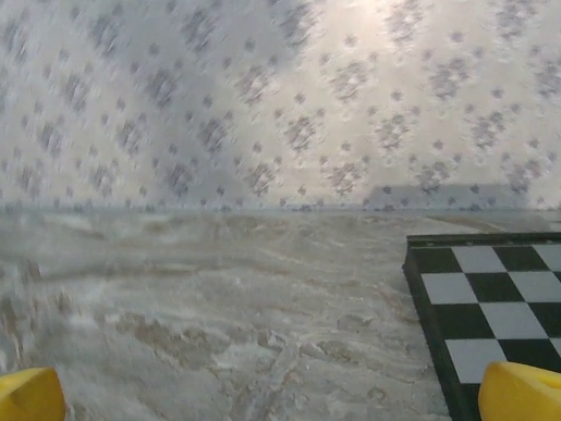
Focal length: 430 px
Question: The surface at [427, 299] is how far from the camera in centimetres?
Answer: 37.7 centimeters

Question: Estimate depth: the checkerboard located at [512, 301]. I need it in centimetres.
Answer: 36.9 centimeters

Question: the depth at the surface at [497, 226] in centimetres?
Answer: 53.4 centimeters

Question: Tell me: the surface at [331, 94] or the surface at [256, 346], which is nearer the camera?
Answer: the surface at [256, 346]

